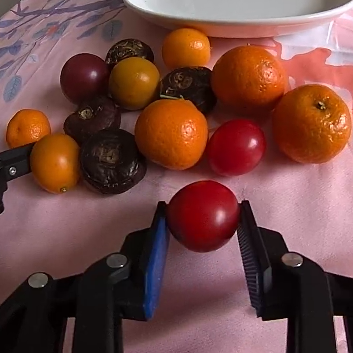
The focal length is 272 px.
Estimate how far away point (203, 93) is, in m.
0.166
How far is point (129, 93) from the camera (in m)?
0.173
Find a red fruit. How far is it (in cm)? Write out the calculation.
Pixel: (203, 216)
Opposite edges: (178, 241), (230, 189)
Apparent span = √((230 − 178)² + (241 − 189)²) = 74 px
Real span ≈ 3.0 cm
Depth = focal length × real span / apparent span = 272 × 3.0 / 74 = 11.0 cm
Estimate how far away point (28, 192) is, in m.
0.160
